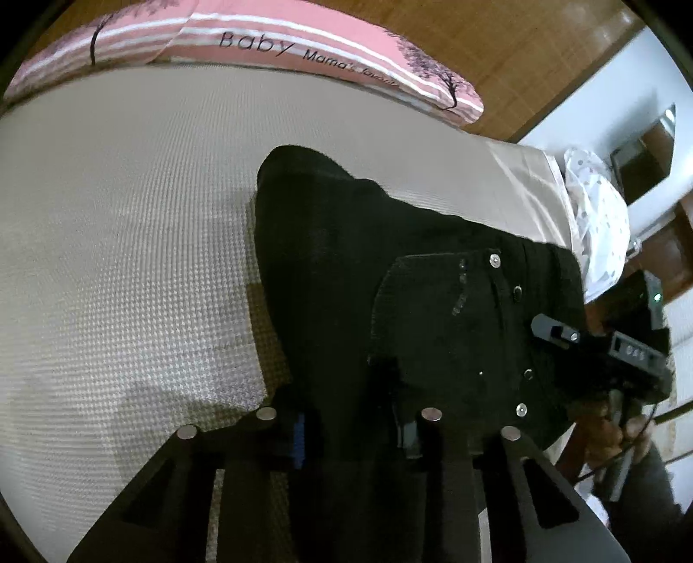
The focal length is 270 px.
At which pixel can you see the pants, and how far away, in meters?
(347,276), 0.123 meters

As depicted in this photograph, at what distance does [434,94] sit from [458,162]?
0.142 meters

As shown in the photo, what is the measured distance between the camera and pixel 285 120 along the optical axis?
8.53 inches

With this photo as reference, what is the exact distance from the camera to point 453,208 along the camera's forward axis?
0.281 m

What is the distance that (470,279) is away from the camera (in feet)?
0.520

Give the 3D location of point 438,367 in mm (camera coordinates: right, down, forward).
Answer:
(50, 40, 136)

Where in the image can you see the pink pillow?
(277, 47)

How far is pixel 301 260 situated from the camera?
0.116 metres

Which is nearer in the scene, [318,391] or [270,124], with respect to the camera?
[318,391]

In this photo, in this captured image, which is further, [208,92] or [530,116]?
[530,116]

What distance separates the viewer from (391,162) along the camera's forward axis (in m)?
0.261

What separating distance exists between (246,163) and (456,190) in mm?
255

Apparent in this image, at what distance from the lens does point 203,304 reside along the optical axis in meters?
0.128

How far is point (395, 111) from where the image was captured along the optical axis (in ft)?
1.112

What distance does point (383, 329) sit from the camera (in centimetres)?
12.8

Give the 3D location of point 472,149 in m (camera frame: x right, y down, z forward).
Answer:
(0.249, -0.288, 0.433)

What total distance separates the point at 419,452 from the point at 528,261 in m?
0.181

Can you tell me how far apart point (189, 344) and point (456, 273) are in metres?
0.157

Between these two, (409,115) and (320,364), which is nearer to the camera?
(320,364)

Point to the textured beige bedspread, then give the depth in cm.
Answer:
[121,242], 11.4 cm
